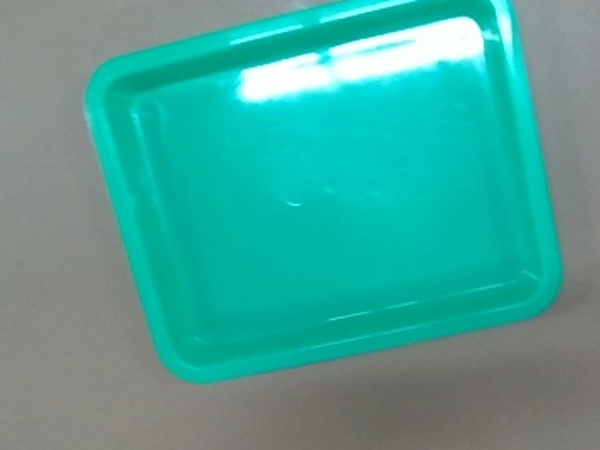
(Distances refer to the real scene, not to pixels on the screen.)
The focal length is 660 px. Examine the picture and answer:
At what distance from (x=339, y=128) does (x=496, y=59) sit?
0.133m

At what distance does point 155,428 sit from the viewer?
0.598 meters

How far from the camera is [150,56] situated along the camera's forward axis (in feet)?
1.733

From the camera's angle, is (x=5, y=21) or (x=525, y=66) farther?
(x=5, y=21)

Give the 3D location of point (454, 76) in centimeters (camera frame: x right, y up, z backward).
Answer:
(12.1, 11.6, -50.7)

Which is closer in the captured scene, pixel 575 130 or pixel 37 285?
pixel 575 130

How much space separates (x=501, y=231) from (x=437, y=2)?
184 millimetres

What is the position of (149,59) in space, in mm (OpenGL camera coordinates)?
(-113, 125, -528)

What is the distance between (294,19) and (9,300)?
13.61 inches

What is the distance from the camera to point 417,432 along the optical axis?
0.555 m

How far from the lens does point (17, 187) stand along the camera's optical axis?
0.587 metres

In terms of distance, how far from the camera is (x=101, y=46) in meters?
0.556

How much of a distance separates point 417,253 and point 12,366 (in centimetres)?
37.4

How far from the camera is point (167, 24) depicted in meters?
0.544

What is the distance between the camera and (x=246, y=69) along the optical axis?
1.763 feet

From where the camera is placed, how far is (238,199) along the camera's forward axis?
1.817ft

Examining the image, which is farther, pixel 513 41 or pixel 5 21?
pixel 5 21

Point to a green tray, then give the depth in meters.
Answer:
(331, 203), 0.540 meters
